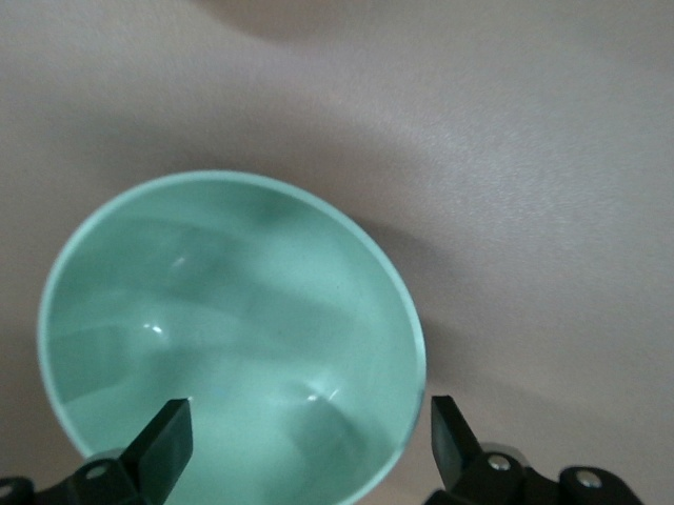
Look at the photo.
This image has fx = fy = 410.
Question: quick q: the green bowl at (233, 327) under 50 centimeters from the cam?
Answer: yes

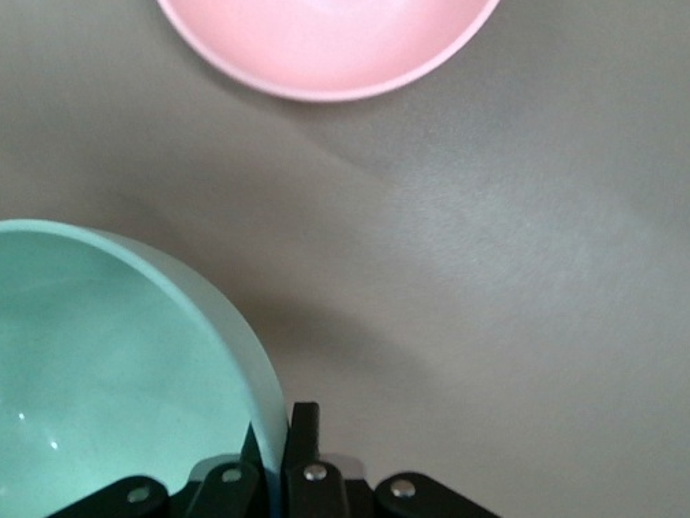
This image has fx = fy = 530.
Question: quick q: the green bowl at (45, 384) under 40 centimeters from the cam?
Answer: yes

